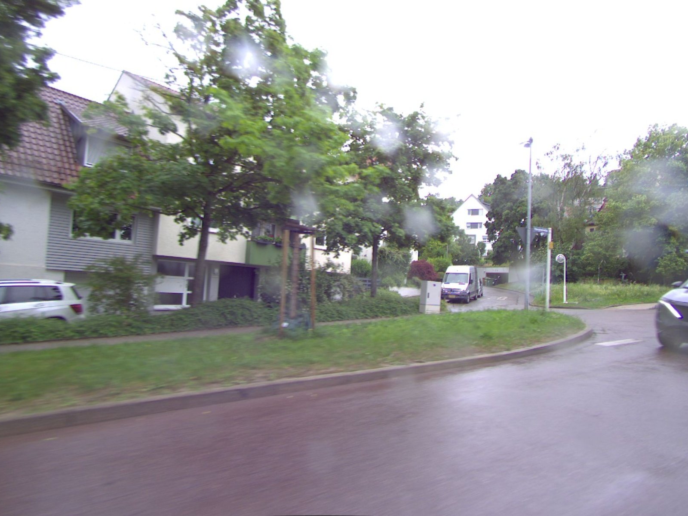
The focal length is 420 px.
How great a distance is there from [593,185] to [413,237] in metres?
38.3

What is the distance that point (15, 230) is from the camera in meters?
13.5

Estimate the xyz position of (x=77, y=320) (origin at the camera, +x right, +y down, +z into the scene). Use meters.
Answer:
(-6.08, 1.38, 9.34)

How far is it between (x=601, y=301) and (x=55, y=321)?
26.2 meters

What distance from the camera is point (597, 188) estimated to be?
145ft

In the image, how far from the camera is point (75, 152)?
15.4 metres

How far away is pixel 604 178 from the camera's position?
43616 mm

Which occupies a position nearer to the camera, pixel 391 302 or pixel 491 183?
pixel 391 302

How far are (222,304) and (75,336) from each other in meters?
3.62

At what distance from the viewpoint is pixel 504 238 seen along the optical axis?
2204 inches

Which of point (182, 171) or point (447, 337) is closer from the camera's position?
point (447, 337)

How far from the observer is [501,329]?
829 cm

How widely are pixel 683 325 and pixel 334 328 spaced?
21.6 ft

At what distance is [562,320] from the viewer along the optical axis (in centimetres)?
1005

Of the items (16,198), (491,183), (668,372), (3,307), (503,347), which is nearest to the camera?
(503,347)

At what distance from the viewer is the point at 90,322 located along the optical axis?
943 cm

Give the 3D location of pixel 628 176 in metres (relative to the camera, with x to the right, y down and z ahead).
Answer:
(23.74, -6.55, 36.82)

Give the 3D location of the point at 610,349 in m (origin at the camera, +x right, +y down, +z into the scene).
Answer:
(4.79, 1.58, 7.87)

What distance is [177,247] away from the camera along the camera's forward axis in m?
17.8

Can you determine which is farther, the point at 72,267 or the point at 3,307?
the point at 72,267

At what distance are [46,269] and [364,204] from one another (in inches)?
459

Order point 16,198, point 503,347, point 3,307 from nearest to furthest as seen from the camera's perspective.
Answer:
point 503,347 → point 3,307 → point 16,198

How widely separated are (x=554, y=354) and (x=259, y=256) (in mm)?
15456
